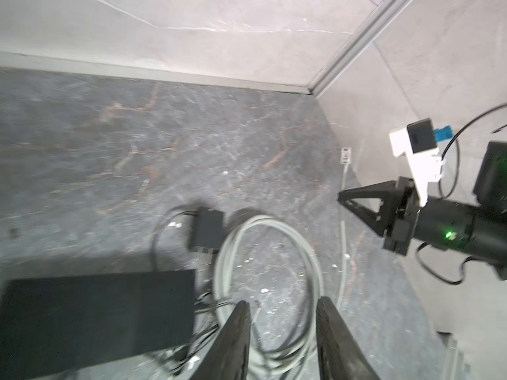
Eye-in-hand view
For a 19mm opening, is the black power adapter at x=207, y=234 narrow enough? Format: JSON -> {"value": false}
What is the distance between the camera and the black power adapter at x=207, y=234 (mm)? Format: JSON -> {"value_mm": 281}
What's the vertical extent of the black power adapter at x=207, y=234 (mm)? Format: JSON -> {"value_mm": 22}
